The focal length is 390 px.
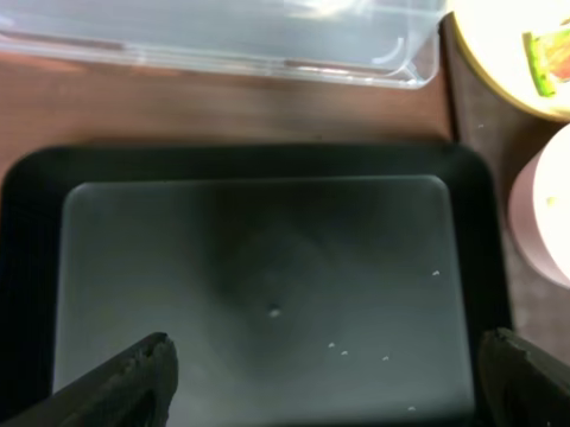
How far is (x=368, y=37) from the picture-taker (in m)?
0.24

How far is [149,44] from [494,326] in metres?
0.28

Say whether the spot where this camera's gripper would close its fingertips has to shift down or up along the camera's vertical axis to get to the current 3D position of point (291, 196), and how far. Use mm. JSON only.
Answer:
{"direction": "up", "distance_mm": 45}

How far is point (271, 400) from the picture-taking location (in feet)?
0.75

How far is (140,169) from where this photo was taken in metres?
0.24

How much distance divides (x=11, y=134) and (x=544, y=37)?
380 millimetres

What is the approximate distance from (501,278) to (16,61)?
33.3cm

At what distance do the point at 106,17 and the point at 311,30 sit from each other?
0.397ft

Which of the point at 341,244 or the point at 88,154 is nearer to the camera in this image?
the point at 88,154

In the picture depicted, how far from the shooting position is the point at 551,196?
25.3 cm

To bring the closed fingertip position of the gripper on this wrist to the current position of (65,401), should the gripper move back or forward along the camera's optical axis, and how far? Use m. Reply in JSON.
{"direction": "back", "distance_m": 0.029}

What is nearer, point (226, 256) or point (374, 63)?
point (226, 256)

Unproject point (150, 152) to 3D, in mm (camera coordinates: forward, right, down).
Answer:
(223, -74, -34)

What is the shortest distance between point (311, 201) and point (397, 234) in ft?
0.20

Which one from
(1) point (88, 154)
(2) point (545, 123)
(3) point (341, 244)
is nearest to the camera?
(1) point (88, 154)

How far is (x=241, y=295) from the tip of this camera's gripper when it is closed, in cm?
14.9

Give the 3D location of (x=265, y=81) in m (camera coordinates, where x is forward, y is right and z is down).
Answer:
(0.270, -0.013, -0.092)

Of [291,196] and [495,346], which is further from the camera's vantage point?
[291,196]

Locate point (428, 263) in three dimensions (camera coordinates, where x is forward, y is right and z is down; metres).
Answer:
(0.247, 0.095, 0.033)

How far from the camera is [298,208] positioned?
25.1cm

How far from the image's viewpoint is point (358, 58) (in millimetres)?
266

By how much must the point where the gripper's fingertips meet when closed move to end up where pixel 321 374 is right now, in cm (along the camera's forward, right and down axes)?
(13.7, 1.3, 6.3)

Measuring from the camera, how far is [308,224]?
0.816ft

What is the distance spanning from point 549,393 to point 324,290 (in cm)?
17.9

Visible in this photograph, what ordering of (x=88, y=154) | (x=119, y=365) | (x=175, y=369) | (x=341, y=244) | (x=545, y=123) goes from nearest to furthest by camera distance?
(x=119, y=365) → (x=175, y=369) → (x=88, y=154) → (x=341, y=244) → (x=545, y=123)

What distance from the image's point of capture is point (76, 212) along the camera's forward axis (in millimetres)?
244

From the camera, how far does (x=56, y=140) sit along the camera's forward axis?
0.839 feet
